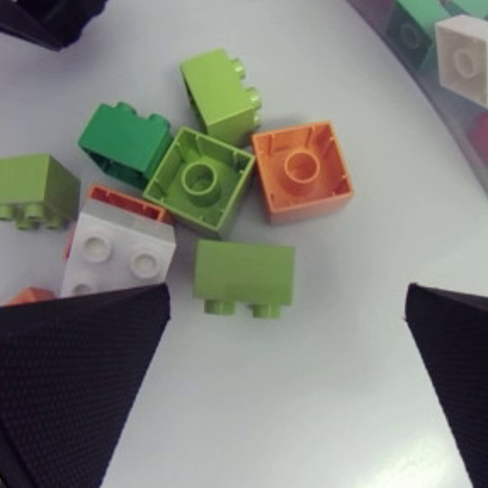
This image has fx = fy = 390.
Operator: I'm about to grab the light green brick located at x=244, y=276. How wide is it?
Robot: 1.9 centimetres
Operator: Find which of the orange brick located at x=306, y=169 and the white brick located at x=119, y=255 lies farther from the camera.
Robot: the orange brick
Operator: Report the point-to-point distance between the light green brick located at x=244, y=276 and the orange brick located at x=306, y=169.
Robot: 5.0 centimetres
Operator: Range to the light green brick located at x=244, y=276?
Robot: 11.9 centimetres
Operator: What's the end-to-end length of the light green brick located at x=244, y=276?
Robot: 3.2 centimetres
